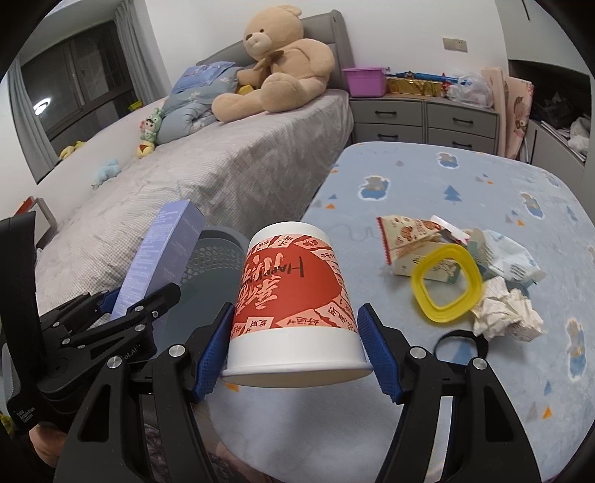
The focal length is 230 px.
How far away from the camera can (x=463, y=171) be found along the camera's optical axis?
37.7 centimetres

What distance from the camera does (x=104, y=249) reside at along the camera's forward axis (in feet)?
1.190

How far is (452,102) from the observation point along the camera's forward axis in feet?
2.909

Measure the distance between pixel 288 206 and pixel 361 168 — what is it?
16.19 inches

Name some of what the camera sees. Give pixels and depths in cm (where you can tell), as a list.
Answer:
- bed (223,178): 56.2 cm
- blue-covered worktop (465,178): 35.7 cm
- cup (294,297): 9.0 cm
- yellow ring (446,286)

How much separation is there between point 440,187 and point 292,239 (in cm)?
37.4

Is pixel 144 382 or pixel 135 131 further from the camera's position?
pixel 135 131

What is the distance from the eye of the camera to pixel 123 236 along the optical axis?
389mm

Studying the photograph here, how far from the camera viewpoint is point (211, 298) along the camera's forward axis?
0.464 m

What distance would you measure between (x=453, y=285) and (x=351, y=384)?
16.1 cm

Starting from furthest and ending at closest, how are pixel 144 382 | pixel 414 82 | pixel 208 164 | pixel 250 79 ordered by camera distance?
1. pixel 250 79
2. pixel 414 82
3. pixel 208 164
4. pixel 144 382

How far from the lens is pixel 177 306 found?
1.346 ft

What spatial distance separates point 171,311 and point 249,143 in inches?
20.17

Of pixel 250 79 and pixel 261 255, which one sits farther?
pixel 250 79

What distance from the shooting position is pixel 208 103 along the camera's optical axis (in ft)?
3.937

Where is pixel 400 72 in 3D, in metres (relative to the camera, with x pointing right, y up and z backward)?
(0.699, 1.205, -1.095)

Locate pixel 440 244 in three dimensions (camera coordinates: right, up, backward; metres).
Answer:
(0.161, 0.005, -0.223)

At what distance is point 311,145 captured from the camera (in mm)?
888
